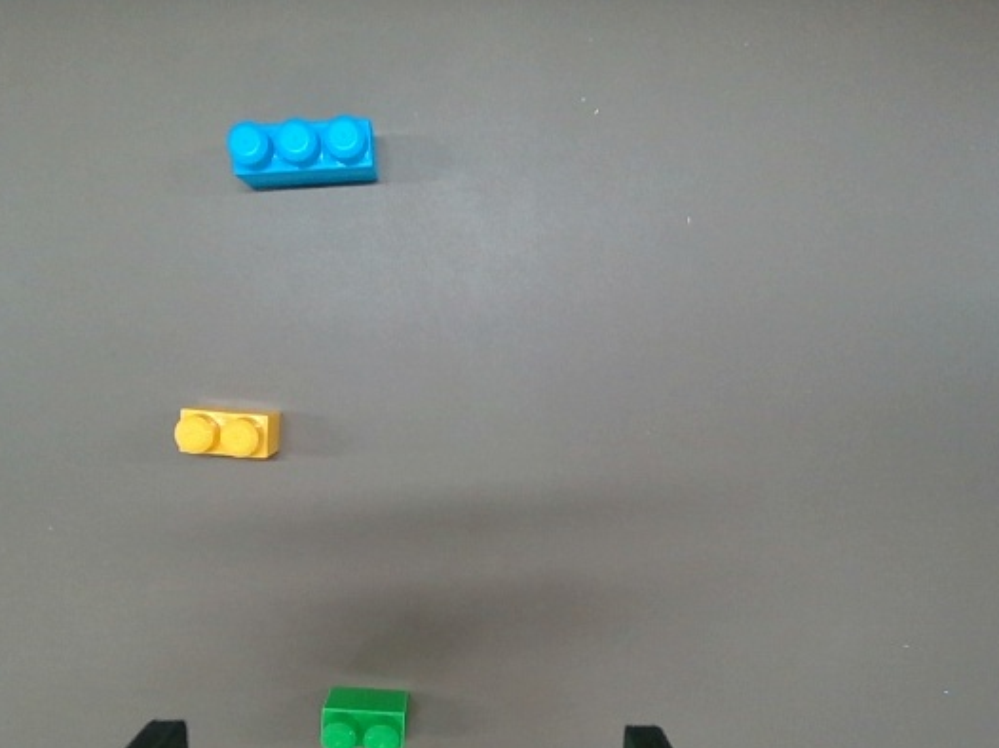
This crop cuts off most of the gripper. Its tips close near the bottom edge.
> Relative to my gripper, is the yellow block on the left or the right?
Left
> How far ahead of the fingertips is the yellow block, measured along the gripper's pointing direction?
Roughly 35.8 cm
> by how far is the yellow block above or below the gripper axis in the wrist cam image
Up: 5.1 cm
